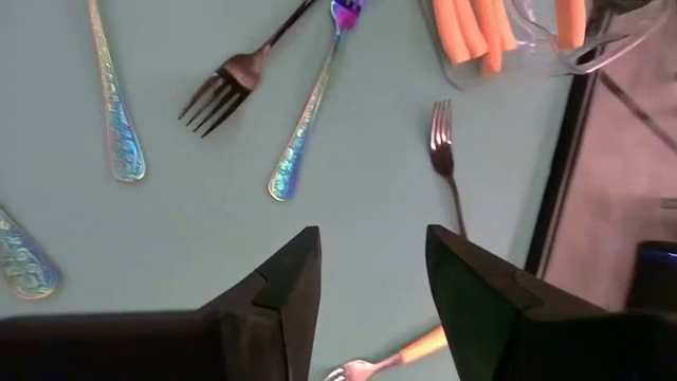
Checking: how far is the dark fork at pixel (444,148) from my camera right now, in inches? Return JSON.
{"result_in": 12.2}
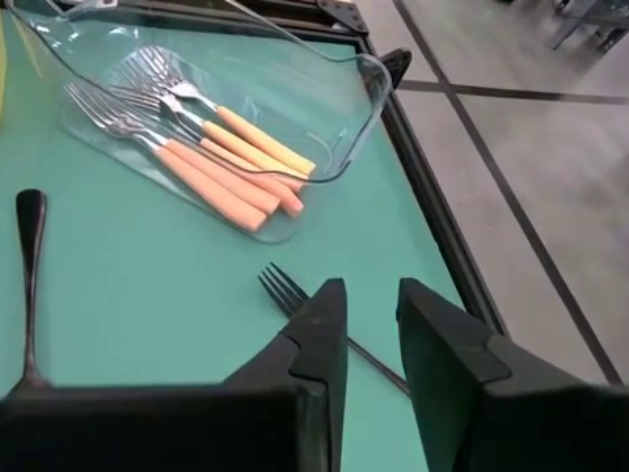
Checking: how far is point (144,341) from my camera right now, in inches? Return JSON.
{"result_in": 11.6}
